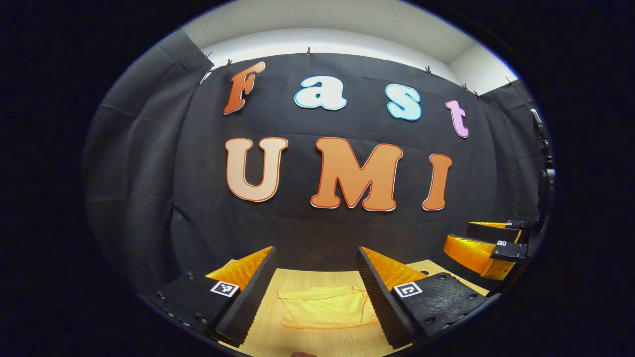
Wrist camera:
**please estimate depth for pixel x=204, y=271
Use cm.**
Estimated at 57.0 cm.

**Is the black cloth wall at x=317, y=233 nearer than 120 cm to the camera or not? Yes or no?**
Yes.

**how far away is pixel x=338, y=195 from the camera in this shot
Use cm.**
Close to 63.3 cm.

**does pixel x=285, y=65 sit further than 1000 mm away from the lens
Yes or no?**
No.

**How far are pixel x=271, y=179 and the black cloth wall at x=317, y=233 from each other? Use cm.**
Looks like 32.4 cm.

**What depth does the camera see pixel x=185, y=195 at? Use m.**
Roughly 0.587 m.

